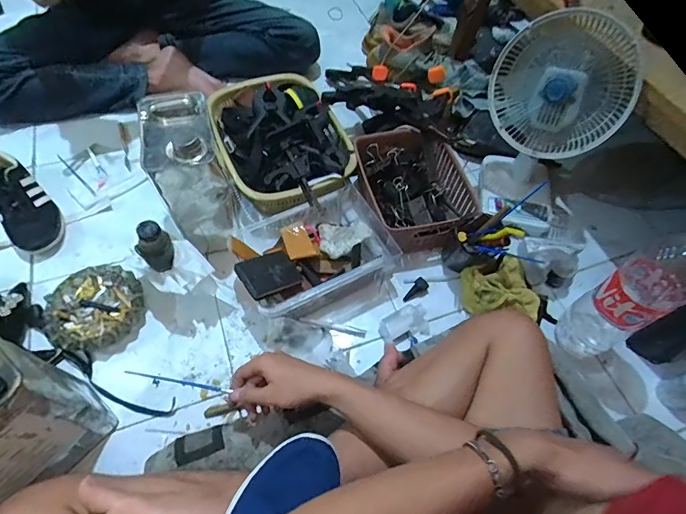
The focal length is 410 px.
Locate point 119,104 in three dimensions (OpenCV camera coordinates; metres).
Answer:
(-0.500, -0.342, 0.929)

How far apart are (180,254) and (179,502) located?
356 millimetres

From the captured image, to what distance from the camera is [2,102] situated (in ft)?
2.927

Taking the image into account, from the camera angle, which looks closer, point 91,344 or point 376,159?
point 91,344

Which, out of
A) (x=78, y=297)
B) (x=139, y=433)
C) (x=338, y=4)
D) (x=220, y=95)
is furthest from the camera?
(x=338, y=4)

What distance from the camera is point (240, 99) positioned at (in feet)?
2.911

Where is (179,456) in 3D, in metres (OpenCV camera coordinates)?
(-0.226, 0.275, 0.568)

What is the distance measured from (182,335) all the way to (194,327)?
2.3 cm

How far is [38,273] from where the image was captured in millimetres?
747

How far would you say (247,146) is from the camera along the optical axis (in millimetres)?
857

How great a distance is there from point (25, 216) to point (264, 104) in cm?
49.7

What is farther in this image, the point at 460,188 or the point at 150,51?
the point at 150,51

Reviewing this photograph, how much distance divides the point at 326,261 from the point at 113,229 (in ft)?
1.379

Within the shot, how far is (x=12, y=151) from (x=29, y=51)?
0.859ft

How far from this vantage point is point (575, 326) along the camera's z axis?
0.709 metres

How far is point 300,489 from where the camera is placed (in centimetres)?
41.7

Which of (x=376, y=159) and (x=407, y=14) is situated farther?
(x=407, y=14)

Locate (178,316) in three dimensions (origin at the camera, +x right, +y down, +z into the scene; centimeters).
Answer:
(-28.5, 10.4, 71.5)

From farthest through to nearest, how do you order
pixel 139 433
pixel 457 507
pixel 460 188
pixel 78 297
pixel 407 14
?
pixel 407 14, pixel 460 188, pixel 78 297, pixel 139 433, pixel 457 507

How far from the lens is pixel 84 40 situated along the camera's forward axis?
0.957 metres

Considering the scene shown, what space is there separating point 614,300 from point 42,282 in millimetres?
931

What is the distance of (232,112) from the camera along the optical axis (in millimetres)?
885

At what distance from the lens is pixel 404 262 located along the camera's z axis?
785 millimetres
